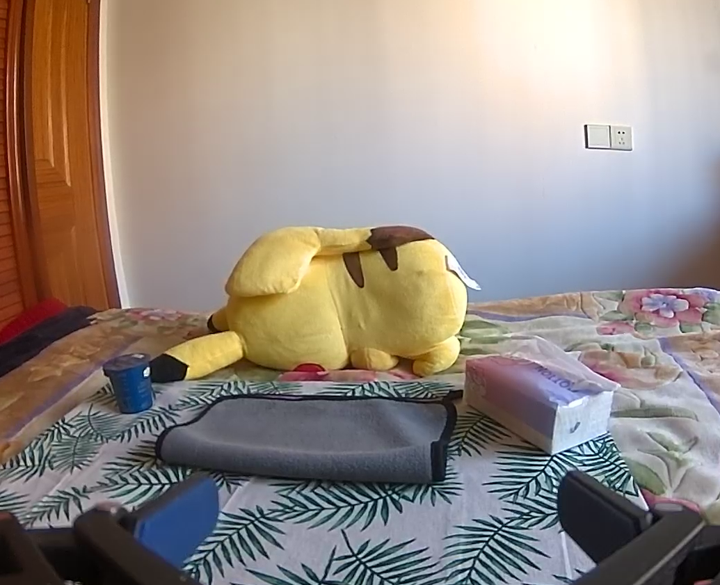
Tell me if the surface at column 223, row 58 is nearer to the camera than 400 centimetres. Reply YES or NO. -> YES
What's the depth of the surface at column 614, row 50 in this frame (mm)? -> 1465 millimetres
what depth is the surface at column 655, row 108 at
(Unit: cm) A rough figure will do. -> 147 centimetres
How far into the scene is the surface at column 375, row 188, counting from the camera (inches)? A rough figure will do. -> 69 inches
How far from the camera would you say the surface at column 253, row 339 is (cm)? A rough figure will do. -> 76 centimetres
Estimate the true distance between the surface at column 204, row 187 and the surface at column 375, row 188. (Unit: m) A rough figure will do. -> 0.65 metres
